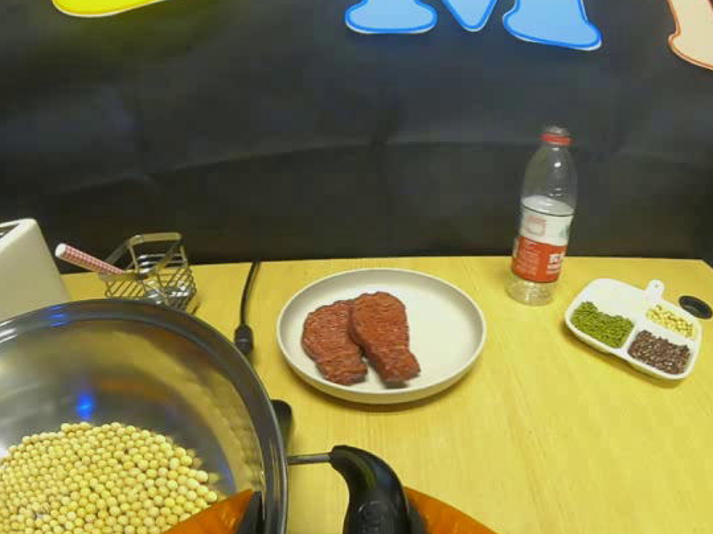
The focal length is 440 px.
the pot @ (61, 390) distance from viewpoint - 20.8 cm.
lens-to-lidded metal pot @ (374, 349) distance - Not in the image.
